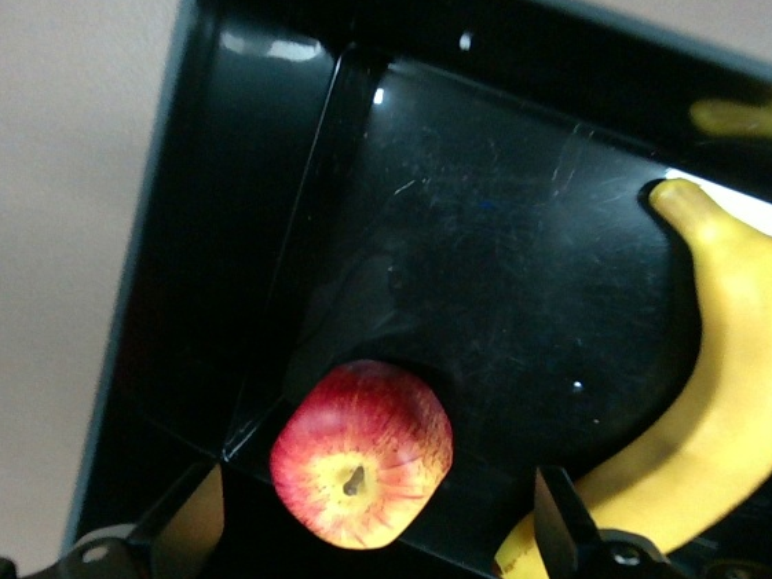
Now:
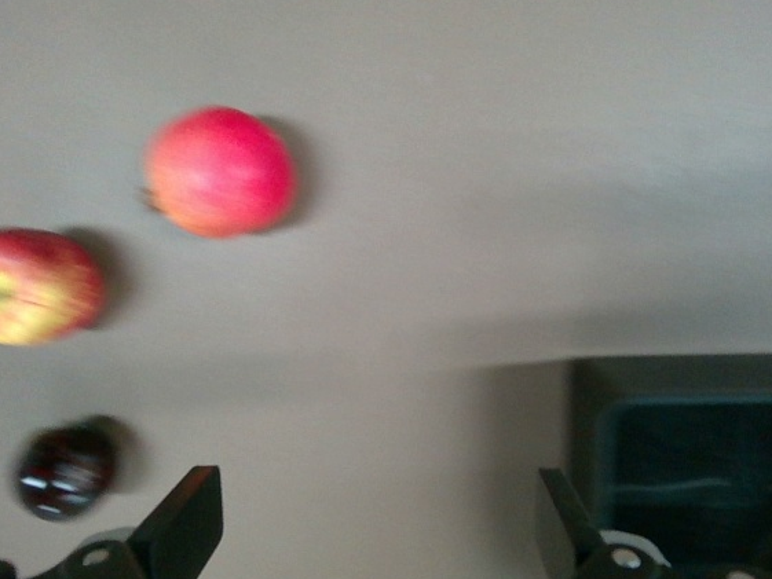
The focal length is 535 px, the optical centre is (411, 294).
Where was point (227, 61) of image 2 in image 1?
out of view
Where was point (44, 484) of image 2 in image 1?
out of view
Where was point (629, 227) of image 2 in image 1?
out of view
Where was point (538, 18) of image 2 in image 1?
out of view
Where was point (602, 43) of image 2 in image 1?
out of view
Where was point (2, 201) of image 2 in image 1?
out of view
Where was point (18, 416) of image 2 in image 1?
out of view
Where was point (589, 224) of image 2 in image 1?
out of view
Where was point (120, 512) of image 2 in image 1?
out of view
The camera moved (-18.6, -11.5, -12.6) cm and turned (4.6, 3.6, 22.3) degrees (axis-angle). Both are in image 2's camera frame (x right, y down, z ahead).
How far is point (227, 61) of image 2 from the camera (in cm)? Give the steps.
Match in image 1: out of view, so can't triangulate
Depth by eye ≈ 33.8 cm
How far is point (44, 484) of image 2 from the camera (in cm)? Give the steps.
Match in image 1: out of view, so can't triangulate
Depth by eye ≈ 33.5 cm
